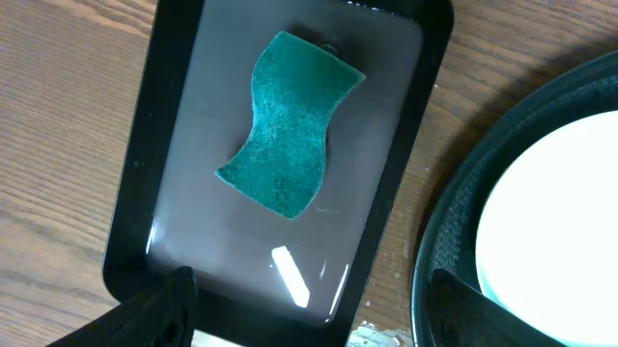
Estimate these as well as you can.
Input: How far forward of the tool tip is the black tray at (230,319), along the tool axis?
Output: 9.9 centimeters
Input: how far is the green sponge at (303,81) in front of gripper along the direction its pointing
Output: 14.5 centimeters
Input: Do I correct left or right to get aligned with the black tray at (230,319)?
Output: left
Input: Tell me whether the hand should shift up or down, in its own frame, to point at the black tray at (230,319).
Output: down
